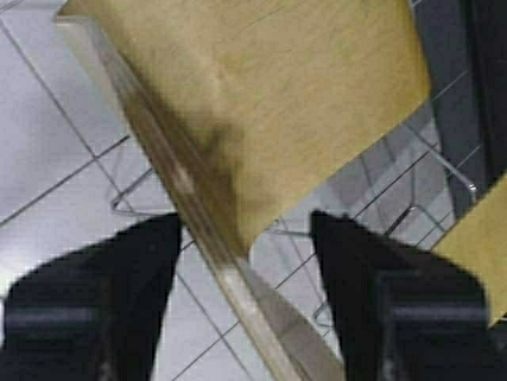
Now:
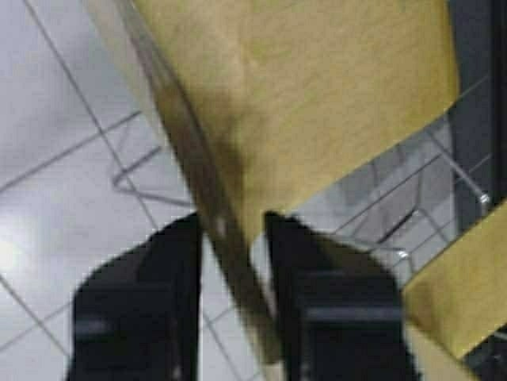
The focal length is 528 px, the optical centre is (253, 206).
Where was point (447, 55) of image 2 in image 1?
[416, 52]
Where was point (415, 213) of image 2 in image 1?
[412, 209]
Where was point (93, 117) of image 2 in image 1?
[87, 145]
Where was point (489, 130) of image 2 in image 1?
[476, 122]
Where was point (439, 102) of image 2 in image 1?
[413, 98]
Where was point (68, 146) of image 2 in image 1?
[64, 175]
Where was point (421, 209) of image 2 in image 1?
[417, 205]
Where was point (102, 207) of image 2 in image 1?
[103, 231]
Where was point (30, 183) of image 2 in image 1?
[31, 214]
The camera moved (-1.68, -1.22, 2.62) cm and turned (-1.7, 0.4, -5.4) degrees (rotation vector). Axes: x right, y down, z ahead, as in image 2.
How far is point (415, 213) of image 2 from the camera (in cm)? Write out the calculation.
In image 1: (412, 209)
Lens distortion: small
Without the rotation = (412, 209) rotated by (1.7, -0.4, 5.4) degrees = (408, 208)
Disparity in x = 408 - 415 = -7 px, too small to triangulate
Depth ~ 149.0 cm
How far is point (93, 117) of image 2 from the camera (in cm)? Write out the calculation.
In image 1: (87, 145)
Lens distortion: small
Without the rotation = (87, 145) rotated by (1.7, -0.4, 5.4) degrees = (89, 113)
Disparity in x = 89 - 93 = -4 px, too small to triangulate
Depth ~ 91.4 cm
